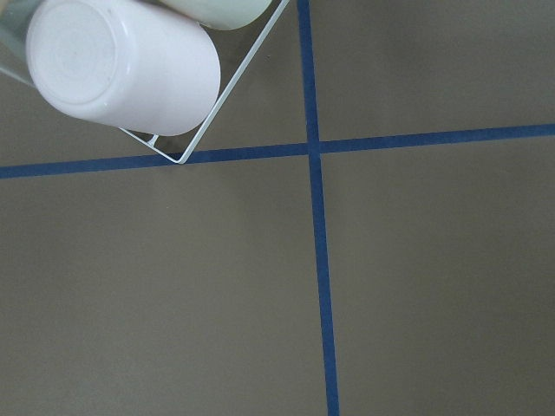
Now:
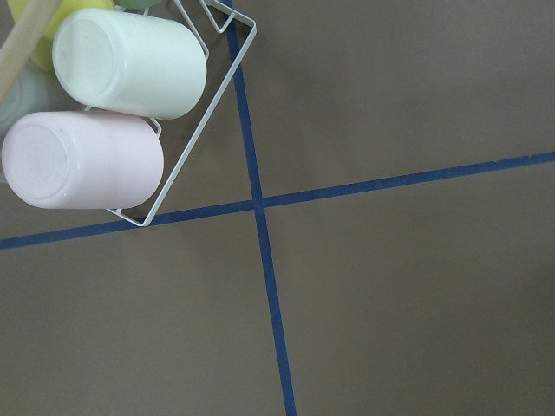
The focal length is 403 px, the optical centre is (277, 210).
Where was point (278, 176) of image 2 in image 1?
[340, 117]
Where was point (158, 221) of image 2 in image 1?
[195, 159]
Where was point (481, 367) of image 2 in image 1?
[547, 351]
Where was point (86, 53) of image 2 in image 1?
out of view
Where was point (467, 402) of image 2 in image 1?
[526, 388]
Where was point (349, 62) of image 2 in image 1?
out of view
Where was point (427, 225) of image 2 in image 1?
[507, 189]
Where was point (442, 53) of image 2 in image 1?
out of view
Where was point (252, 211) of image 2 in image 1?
[306, 156]
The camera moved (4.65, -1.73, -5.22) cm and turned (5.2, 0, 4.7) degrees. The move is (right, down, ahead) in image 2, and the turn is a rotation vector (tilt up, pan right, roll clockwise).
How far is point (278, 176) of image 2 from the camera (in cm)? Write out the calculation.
In image 1: (340, 117)
Lens distortion: small
With the camera's turn undone = (340, 117) rotated by (-5.2, 0, -4.7) degrees = (333, 150)
Disparity in x = 333 - 278 = 55 px
Pixels from centre = 333 - 277 = 56 px
Depth = (focal length × move right - pixels from centre × move ahead) / disparity = (403 × 4.65 - 56 × (-5.22)) / 55 = (1873.95 - (-292.32)) / 55 = 2166.27 / 55 = 39.4 cm
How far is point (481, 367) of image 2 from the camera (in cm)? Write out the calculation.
In image 1: (547, 351)
Lens distortion: small
With the camera's turn undone = (547, 351) rotated by (-5.2, 0, -4.7) degrees = (569, 370)
Disparity in x = 569 - 481 = 88 px
Pixels from centre = 569 - 277 = 292 px
Depth = (focal length × move right - pixels from centre × move ahead) / disparity = (403 × 4.65 - 292 × (-5.22)) / 88 = (1873.95 - (-1524.24)) / 88 = 3398.19 / 88 = 38.6 cm
